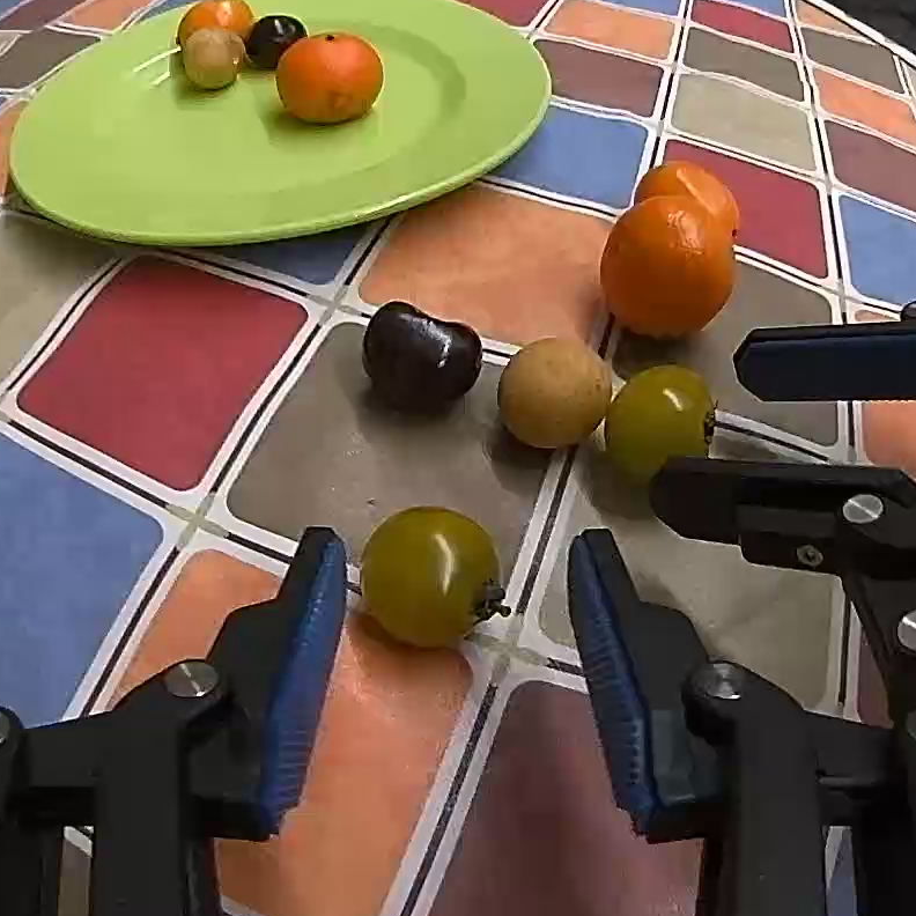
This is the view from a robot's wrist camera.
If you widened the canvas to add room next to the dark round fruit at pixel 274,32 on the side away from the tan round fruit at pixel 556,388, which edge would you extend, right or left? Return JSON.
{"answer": "left"}
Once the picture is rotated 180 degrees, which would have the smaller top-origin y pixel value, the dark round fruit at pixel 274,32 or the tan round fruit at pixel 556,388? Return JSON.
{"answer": "the tan round fruit"}
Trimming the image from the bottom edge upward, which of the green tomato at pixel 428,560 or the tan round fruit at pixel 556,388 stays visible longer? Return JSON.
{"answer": "the tan round fruit"}
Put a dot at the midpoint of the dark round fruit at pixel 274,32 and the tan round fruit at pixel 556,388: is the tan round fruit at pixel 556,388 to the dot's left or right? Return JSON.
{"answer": "right"}
